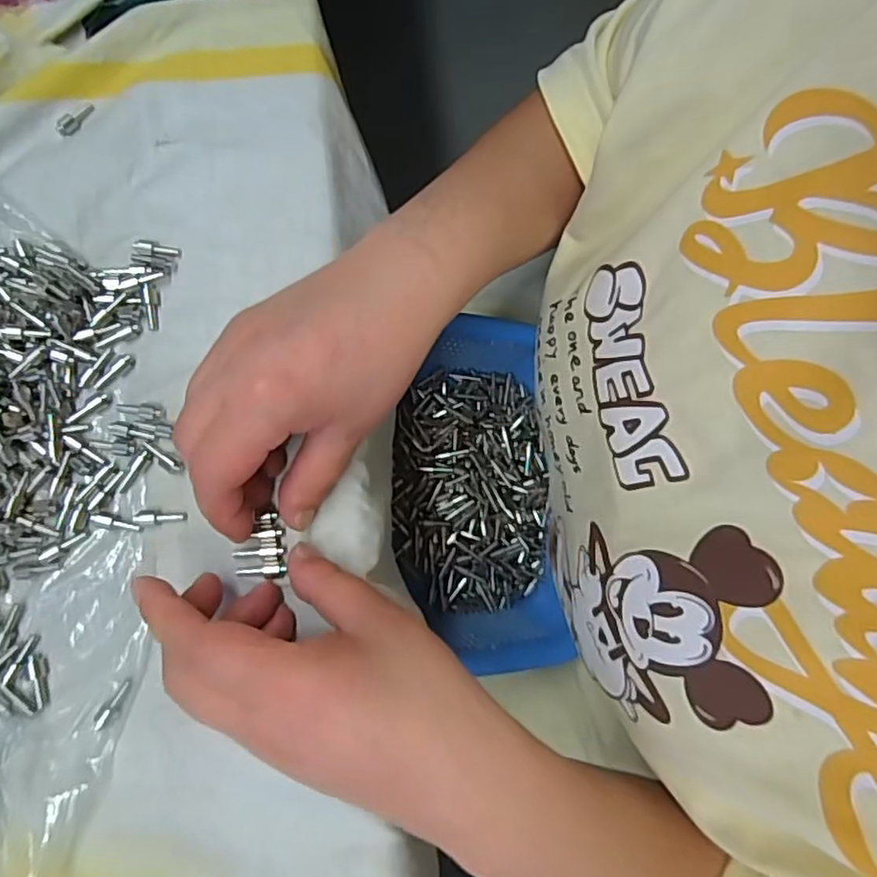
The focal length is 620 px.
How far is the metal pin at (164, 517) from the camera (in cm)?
28.5
